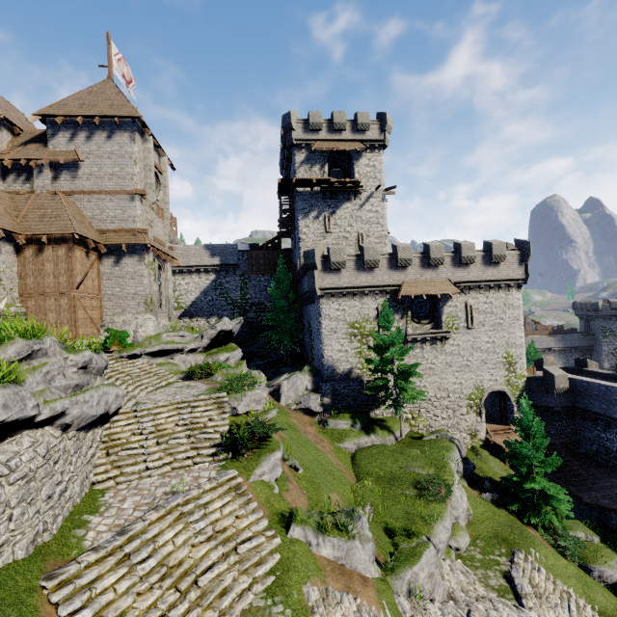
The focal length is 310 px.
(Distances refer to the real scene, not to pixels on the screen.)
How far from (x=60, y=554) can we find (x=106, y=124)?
25553 millimetres

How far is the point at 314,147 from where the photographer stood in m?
31.8

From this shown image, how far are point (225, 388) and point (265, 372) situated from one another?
59.2 ft

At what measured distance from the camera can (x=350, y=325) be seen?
27.3 meters

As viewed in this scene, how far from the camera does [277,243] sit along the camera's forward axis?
43656mm

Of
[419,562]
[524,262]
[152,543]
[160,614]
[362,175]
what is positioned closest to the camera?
[160,614]

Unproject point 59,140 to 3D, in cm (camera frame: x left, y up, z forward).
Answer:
(1760, 1188, 2178)

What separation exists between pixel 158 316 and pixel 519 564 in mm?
27197

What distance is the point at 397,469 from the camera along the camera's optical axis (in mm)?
19844

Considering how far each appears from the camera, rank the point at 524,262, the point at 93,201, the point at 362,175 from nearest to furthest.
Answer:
1. the point at 93,201
2. the point at 524,262
3. the point at 362,175

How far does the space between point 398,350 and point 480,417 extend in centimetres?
1300

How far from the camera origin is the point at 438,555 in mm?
14406

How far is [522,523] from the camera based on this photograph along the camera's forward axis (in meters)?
19.6

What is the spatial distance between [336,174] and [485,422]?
33619 mm

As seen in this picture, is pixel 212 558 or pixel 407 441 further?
pixel 407 441

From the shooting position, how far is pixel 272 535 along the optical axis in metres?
9.87

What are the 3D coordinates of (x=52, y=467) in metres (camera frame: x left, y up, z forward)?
(7.07, -4.38, 8.52)

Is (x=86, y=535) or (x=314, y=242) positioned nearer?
(x=86, y=535)

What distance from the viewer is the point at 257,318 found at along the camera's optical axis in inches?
1551

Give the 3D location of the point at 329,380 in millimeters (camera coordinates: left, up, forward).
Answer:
(-1786, -6188, 26578)

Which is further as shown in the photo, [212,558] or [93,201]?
[93,201]

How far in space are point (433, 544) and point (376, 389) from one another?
11.2 m

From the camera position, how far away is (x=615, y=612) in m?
15.2
